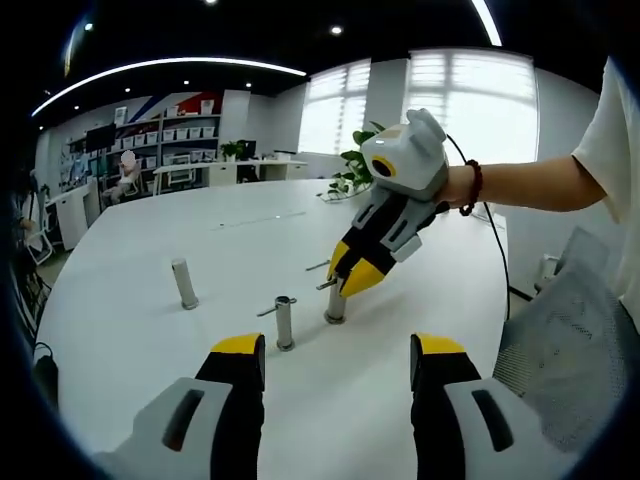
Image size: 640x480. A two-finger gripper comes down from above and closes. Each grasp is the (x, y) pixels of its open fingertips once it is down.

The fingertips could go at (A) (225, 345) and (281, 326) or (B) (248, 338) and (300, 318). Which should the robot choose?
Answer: B

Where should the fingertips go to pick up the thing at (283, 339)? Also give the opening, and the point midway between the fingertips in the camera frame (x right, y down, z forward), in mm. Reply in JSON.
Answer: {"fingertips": [[251, 329], [298, 325]], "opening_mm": 45, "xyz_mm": [-55, 78, 180]}

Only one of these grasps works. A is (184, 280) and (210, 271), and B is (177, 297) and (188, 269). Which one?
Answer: B

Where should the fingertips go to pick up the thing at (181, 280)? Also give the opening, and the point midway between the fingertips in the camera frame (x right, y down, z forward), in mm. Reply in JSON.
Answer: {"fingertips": [[162, 282], [206, 282]], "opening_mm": 66, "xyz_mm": [-184, 47, 206]}

